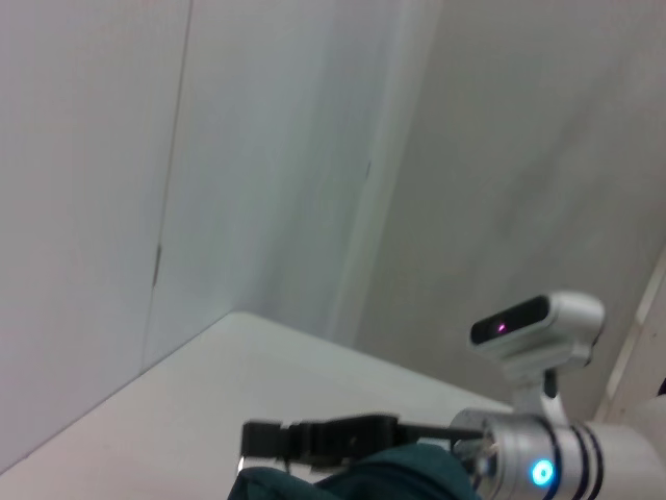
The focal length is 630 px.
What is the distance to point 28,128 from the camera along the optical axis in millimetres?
407

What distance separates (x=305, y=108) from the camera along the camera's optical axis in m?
0.84

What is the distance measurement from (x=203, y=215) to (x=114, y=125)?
20.0 centimetres

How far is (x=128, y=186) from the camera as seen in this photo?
52.9 cm

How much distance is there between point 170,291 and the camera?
66.4 cm

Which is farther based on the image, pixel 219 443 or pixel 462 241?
pixel 462 241

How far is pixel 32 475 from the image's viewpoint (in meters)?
0.52

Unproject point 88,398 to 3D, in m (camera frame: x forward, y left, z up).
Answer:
(0.592, 0.220, -0.135)

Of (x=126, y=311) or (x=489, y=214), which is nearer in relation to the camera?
(x=126, y=311)

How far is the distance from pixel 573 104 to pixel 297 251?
80.0 centimetres

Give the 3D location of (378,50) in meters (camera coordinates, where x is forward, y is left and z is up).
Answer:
(1.056, -0.085, 0.336)

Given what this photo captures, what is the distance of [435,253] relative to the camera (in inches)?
62.76

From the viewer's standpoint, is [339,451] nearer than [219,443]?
Yes

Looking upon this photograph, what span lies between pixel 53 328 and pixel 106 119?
17.0cm

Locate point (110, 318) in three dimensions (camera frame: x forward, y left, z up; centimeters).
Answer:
(57.7, 19.5, -5.9)

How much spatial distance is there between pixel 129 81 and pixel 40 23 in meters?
0.10

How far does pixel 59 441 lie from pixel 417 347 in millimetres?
1216

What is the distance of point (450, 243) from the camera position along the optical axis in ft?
5.18

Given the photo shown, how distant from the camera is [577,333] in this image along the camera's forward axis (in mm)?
423

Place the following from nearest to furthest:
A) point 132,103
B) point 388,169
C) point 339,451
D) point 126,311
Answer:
1. point 339,451
2. point 132,103
3. point 126,311
4. point 388,169

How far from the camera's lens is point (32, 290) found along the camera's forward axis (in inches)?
18.28

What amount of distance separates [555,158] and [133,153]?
1184mm

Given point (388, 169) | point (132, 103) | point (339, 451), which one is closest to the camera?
point (339, 451)
